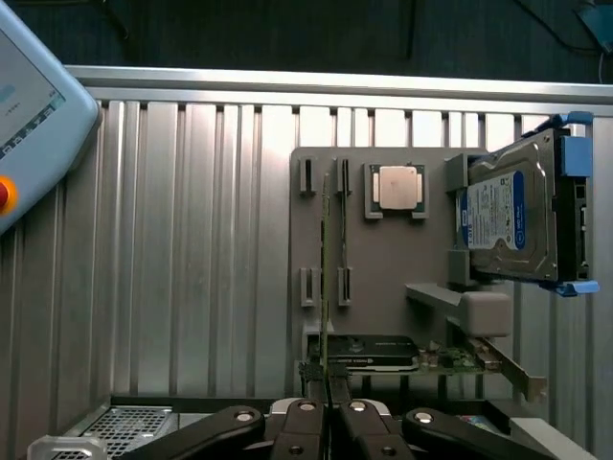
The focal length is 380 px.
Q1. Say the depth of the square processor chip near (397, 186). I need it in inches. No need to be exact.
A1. 15 inches.

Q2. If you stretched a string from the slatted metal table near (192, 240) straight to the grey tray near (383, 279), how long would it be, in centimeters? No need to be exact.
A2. 20 centimeters.

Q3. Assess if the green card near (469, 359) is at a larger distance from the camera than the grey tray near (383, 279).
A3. No.

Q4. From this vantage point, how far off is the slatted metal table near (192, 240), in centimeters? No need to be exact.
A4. 39 centimeters.

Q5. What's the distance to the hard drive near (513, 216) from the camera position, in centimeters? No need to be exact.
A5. 28 centimeters.

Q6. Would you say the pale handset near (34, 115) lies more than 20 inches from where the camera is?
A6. No.

